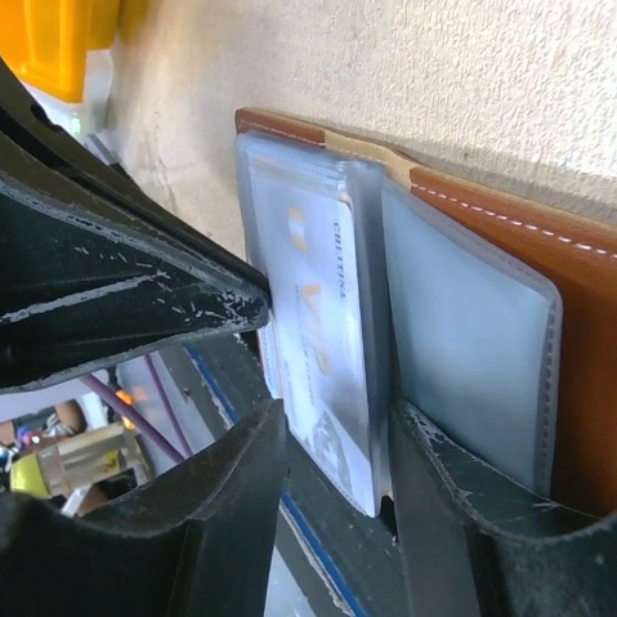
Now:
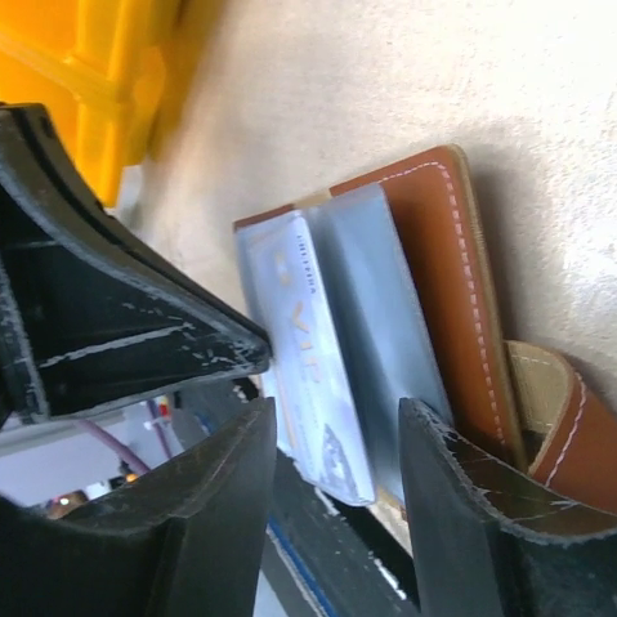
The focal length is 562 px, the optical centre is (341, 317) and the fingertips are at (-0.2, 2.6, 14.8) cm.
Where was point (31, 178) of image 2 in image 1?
out of view
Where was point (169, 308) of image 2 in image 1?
[135, 253]
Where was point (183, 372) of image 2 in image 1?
[161, 329]
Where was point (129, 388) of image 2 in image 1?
[94, 349]
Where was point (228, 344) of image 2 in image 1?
[215, 296]
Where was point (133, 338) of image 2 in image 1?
[91, 292]
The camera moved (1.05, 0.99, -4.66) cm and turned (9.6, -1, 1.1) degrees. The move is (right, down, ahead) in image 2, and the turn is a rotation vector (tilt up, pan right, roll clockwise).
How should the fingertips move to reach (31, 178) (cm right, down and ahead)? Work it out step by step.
Same point in image 1: out of view, so can't triangulate
Depth by eye ≈ 16.4 cm
Right of the camera ≈ -9.2 cm
Down from the camera ≈ -4.1 cm
Offset = (right, down, depth) - fingertips = (-9.2, -4.1, 16.4) - (-0.2, 2.6, 14.8) = (-9.0, -6.7, 1.6) cm
Between the fingers? no
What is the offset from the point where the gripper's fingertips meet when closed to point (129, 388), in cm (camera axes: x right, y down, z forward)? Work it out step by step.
Same point in image 1: (94, 349)
Lens distortion: small
Corrected for the turn = (94, 349) rotated by (-9.6, 1, -1.1) degrees = (101, 449)
Shift in y = 449 - 388 = 61 px
Pixels from centre = 449 - 317 = 132 px
Depth = (focal length · move down - pixels from centre · move ahead) / shift = (562 · 0.99 - 132 · (-4.66)) / 61 = (556.38 - (-615.12)) / 61 = 1171.5 / 61 = 19.2 cm
Right of the camera = (x - centre x) · depth / focal length = (129 - 341) · 19.2 / 562 = -7.2 cm
Down from the camera = (y - centre y) · depth / focal length = (388 - 317) · 19.2 / 562 = 2.4 cm
Offset = (right, down, depth) - fingertips = (-7.2, 2.4, 19.2) - (-0.2, 2.6, 14.8) = (-7.0, -0.2, 4.4) cm
Between the fingers? no
